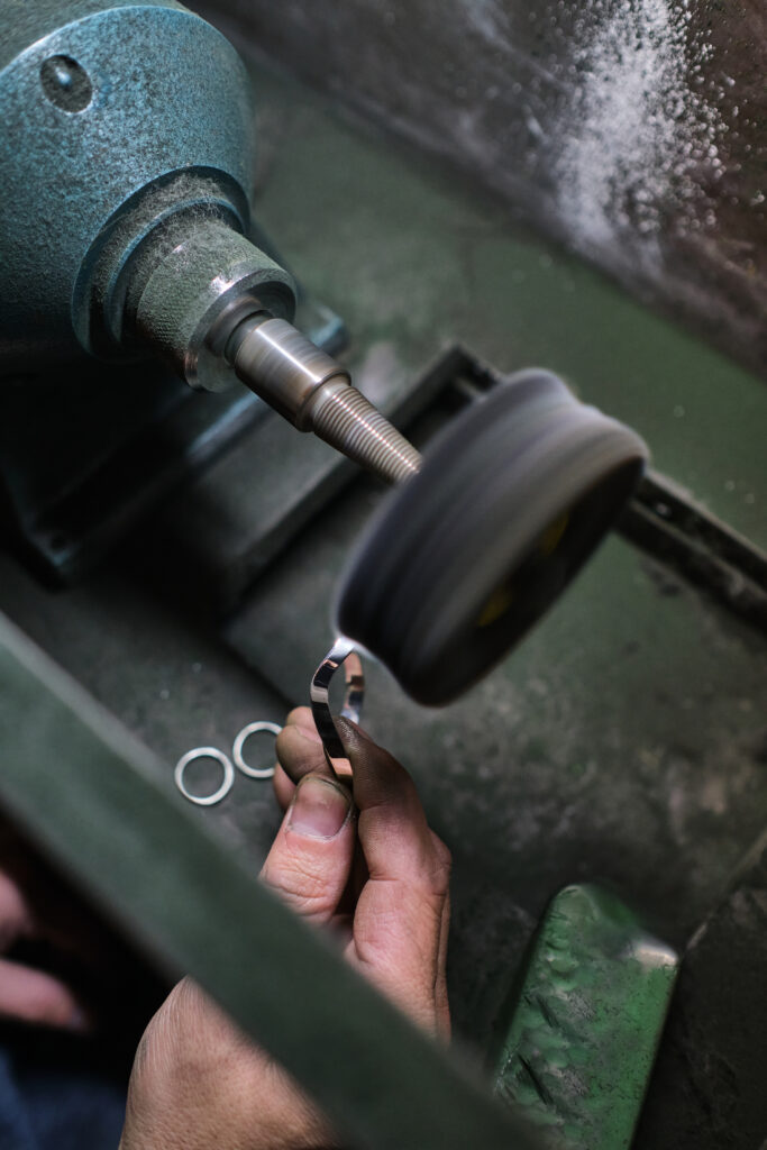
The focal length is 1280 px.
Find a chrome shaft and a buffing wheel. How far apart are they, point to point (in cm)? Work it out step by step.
Chrome shaft: at (318, 394), depth ≈ 44.0 cm
Buffing wheel: at (485, 534), depth ≈ 37.9 cm
Gap across the image ≈ 7.2 cm
Depth gap = 44.0 - 37.9 = 6.1 cm
Total distance = √(gap across the image² + depth gap²) = √(7.2² + 6.1²) = 9.4 cm
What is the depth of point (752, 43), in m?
0.43
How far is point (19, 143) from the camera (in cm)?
42.0
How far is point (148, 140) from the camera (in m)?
0.43
